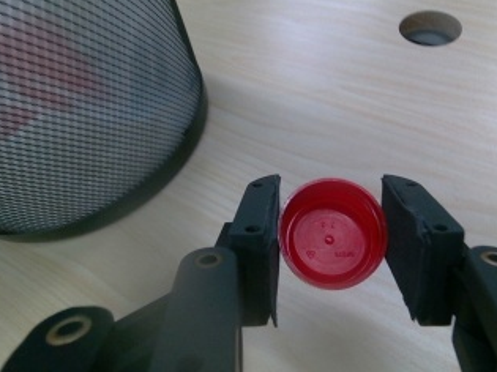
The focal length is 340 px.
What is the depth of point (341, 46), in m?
0.286
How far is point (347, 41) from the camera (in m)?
0.289
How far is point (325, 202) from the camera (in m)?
0.097
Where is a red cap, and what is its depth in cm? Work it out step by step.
Position in the image: (332, 232)
Edge pixels: (332, 178), (332, 289)
Span in pixels = 289 − 178 = 111 px
Real span ≈ 3.0 cm
Depth = focal length × real span ÷ span in pixels = 340 × 3.0 ÷ 111 = 9.2 cm
